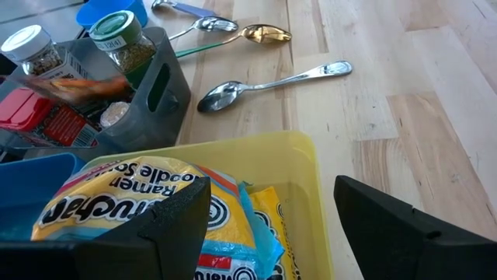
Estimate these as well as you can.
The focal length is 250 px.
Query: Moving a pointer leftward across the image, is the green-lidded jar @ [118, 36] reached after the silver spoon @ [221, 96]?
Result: Yes.
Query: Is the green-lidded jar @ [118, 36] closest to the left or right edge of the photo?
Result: Left.
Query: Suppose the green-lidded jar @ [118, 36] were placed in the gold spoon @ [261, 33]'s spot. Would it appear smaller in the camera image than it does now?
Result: Yes.
